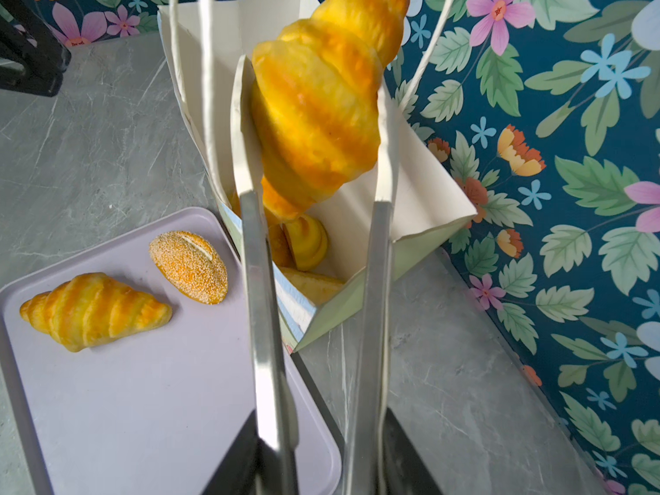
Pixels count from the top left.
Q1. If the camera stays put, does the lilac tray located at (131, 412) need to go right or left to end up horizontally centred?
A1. Right

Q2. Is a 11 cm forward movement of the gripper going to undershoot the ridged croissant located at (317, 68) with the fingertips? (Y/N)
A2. N

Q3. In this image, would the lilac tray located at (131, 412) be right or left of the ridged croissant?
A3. Left

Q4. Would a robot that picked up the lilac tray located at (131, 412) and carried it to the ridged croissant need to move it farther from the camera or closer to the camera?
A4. Closer

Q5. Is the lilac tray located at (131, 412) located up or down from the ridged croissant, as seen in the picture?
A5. Down

